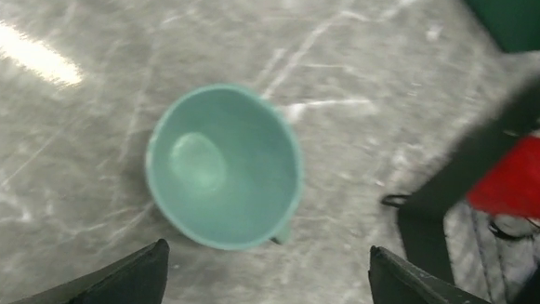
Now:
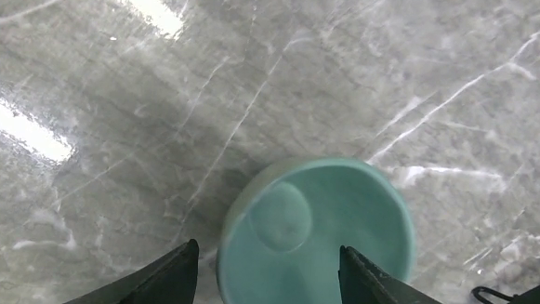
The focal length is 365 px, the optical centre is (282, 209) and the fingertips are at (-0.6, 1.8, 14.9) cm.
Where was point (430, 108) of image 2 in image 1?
[292, 55]
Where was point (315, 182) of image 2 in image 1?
[213, 122]
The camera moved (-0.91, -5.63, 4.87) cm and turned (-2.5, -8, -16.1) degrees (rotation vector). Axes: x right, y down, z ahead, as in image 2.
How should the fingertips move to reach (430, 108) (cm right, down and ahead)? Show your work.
Match in image 1: (292, 55)
Lens distortion: small
Without the rotation = (292, 55) rotated by (2.5, 8, 16.1) degrees = (390, 49)
Parallax in y = 49 - 108 = -59 px
Pixels from centre = 49 - 209 = -160 px
Depth = (focal length * move down - pixels from centre * move ahead) / parallax = (365 * (-5.63) - (-160) * 4.87) / (-59) = (-2054.95 - (-779.2)) / (-59) = -1275.75 / (-59) = 21.6 cm
Right of the camera = (x - centre x) * depth / focal length = (430 - 282) * 21.6 / 365 = 8.8 cm
Down from the camera = (y - centre y) * depth / focal length = (108 - 209) * 21.6 / 365 = -6.0 cm
From the fingertips = (right, down, depth) - fingertips = (8.8, -6.0, 21.6) - (-0.6, 1.8, 14.9) = (9.4, -7.8, 6.7) cm
Is that point where the fingertips would close? no
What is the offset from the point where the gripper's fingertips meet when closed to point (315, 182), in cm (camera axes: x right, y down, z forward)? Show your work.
Match in image 1: (213, 122)
Lens distortion: small
Without the rotation = (213, 122) rotated by (2.5, 8, 16.1) degrees = (292, 98)
Parallax in y = 98 - 182 = -84 px
Pixels from centre = 98 - 209 = -111 px
Depth = (focal length * move down - pixels from centre * move ahead) / parallax = (365 * (-5.63) - (-111) * 4.87) / (-84) = (-2054.95 - (-540.57)) / (-84) = -1514.38 / (-84) = 18.0 cm
Right of the camera = (x - centre x) * depth / focal length = (315 - 282) * 18.0 / 365 = 1.6 cm
Down from the camera = (y - centre y) * depth / focal length = (182 - 209) * 18.0 / 365 = -1.3 cm
From the fingertips = (right, down, depth) - fingertips = (1.6, -1.3, 18.0) - (-0.6, 1.8, 14.9) = (2.2, -3.1, 3.1) cm
Is that point where the fingertips would close? no
